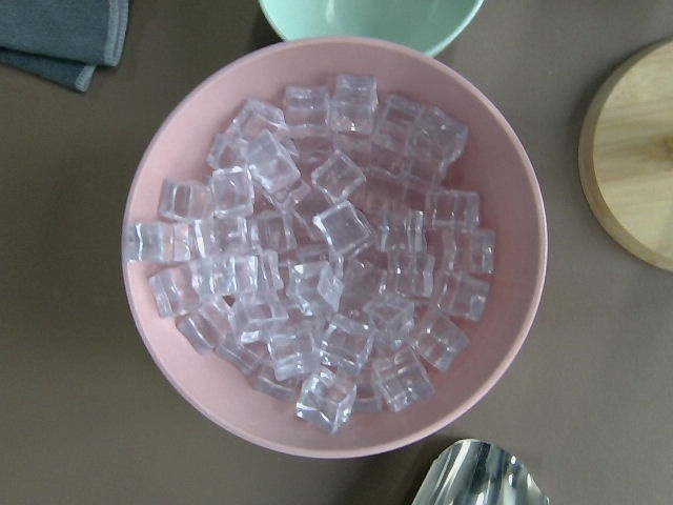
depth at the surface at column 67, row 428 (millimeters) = 346
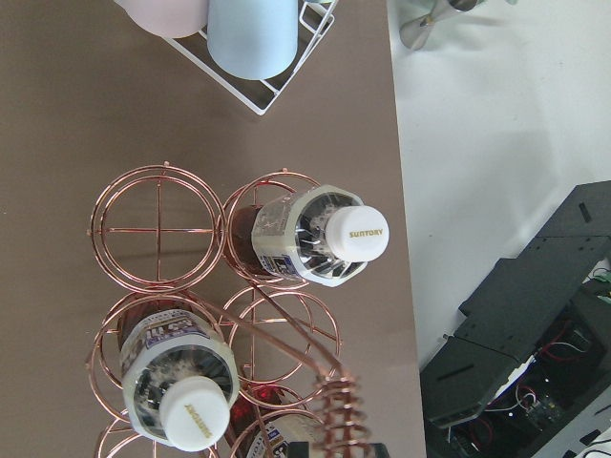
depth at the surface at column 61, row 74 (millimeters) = 412
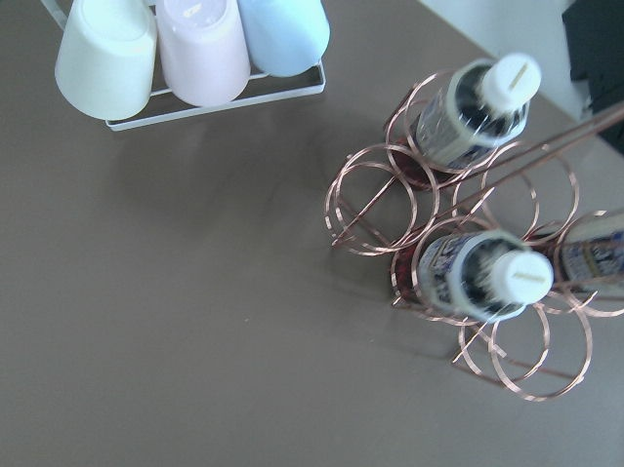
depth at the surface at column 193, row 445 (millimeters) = 440
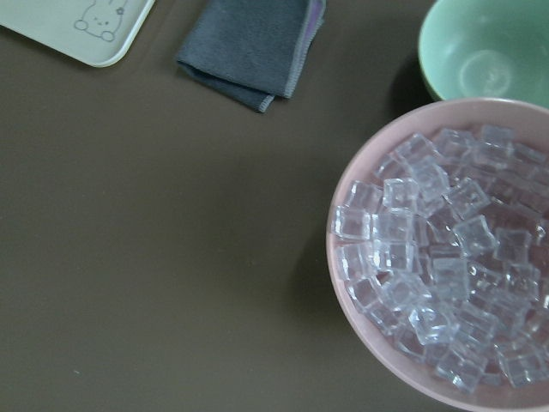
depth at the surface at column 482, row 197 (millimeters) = 304
